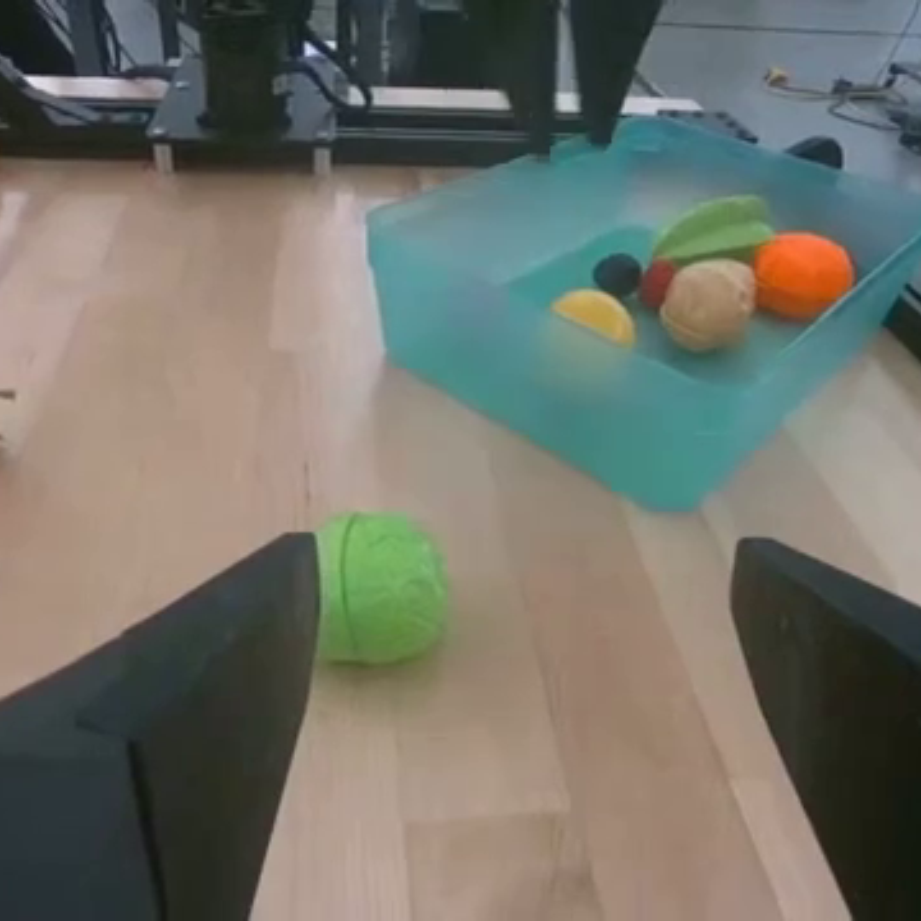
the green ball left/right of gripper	left
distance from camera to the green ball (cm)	24.8
